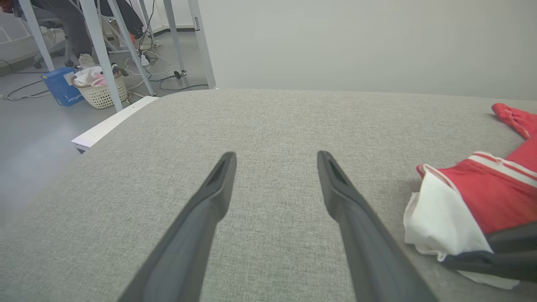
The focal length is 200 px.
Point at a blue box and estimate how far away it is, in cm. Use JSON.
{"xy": [56, 79], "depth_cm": 112.1}
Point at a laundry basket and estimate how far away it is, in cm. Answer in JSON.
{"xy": [95, 95], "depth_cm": 108.4}
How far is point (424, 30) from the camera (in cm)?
46.7
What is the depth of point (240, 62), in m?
0.621
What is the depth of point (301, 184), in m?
0.205
